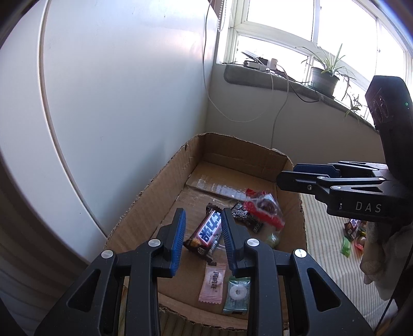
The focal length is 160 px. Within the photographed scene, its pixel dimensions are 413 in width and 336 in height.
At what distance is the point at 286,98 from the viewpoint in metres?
0.527

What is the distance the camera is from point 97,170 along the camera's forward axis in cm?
12.3

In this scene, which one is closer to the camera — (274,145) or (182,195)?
(182,195)

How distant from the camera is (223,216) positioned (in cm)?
11.1

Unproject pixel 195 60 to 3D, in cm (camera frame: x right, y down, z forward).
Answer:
(-1.9, -27.3, 32.0)

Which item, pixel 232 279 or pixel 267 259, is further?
pixel 232 279

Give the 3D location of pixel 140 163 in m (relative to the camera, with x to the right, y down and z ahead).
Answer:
(-0.087, -0.012, 0.206)

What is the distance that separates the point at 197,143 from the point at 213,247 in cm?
17.7

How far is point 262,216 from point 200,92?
0.415 meters

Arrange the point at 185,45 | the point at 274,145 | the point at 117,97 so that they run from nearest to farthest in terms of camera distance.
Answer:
the point at 117,97
the point at 185,45
the point at 274,145

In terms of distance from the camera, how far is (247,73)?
517 millimetres

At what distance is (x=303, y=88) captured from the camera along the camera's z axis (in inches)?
19.02

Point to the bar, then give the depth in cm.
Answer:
(206, 232), 16.5 cm

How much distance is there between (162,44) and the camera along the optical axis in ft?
0.532

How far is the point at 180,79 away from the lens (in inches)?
10.53

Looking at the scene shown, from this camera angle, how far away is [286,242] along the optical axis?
0.518ft

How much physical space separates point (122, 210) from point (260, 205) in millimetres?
172

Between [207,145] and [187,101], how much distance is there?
0.140m
